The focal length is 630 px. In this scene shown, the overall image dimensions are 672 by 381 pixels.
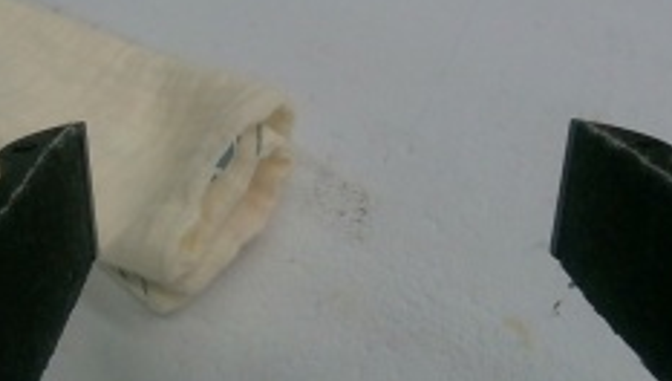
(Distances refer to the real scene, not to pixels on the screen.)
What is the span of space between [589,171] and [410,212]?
10.8cm

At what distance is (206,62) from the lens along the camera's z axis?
9.31 inches

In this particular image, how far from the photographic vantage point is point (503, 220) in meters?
0.211

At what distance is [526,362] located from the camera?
18.0 cm

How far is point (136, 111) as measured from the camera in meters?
0.197

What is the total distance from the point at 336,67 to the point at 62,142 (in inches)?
6.78

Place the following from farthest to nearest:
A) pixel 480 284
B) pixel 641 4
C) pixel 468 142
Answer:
pixel 641 4 > pixel 468 142 > pixel 480 284

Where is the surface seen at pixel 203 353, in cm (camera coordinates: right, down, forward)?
(-3.5, 4.2, 16.4)

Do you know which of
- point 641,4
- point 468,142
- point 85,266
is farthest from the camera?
point 641,4

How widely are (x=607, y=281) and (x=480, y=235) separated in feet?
0.356

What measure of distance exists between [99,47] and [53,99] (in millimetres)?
31

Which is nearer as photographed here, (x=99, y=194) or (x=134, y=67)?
(x=99, y=194)

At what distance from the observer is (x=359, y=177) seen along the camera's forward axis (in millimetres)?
213

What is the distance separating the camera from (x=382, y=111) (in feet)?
0.774

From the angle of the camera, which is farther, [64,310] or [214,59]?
[214,59]

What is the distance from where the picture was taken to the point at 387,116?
235 millimetres

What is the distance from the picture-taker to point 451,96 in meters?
0.248

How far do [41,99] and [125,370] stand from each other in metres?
0.088

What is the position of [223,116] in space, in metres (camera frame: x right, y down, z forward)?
(-0.032, -0.021, 0.177)

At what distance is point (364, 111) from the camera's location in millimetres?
234

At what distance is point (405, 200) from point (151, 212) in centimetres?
8.6

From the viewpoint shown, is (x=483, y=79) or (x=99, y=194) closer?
(x=99, y=194)

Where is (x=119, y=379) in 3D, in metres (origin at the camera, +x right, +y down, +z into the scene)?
(-0.054, 0.047, 0.155)
